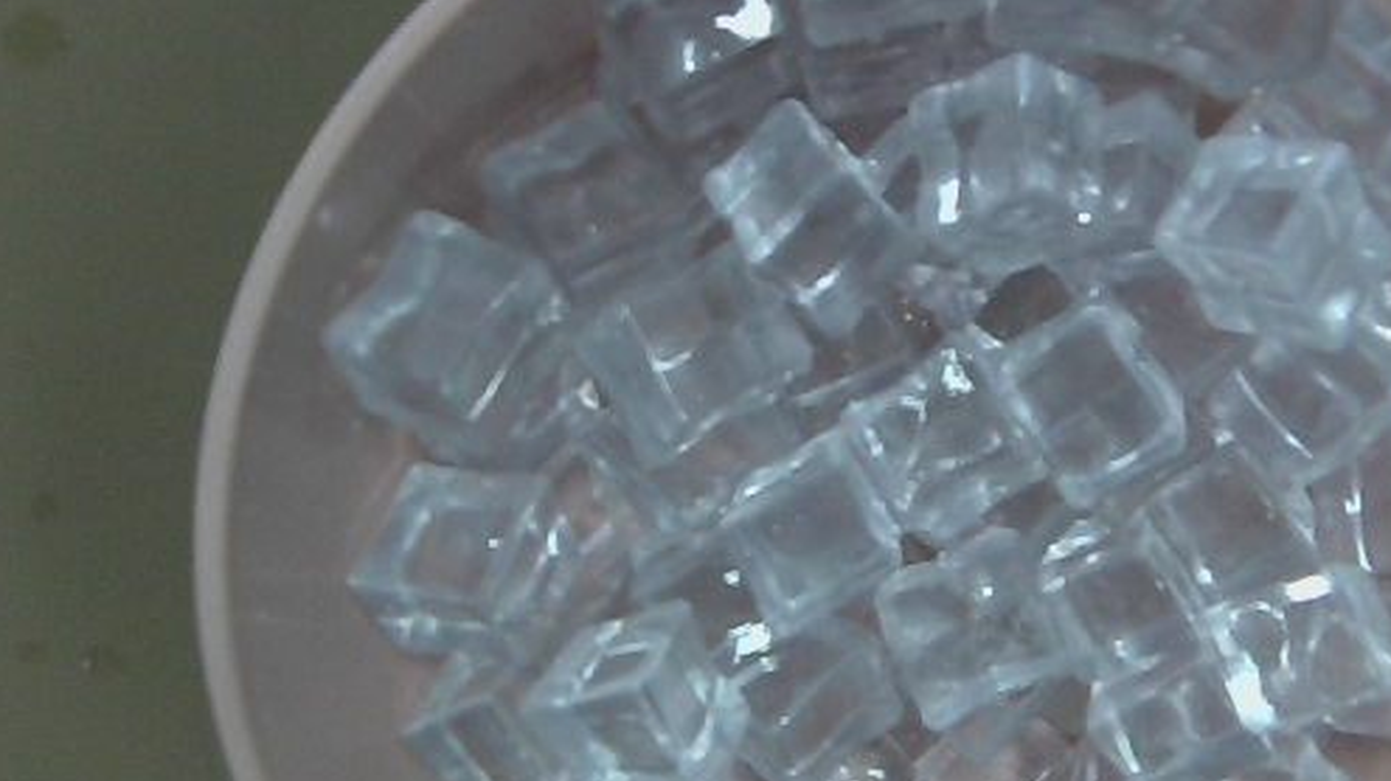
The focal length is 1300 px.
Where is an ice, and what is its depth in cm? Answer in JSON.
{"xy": [1282, 245], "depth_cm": 17.5}
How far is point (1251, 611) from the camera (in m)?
0.206
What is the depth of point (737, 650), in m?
0.200
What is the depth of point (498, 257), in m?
0.176
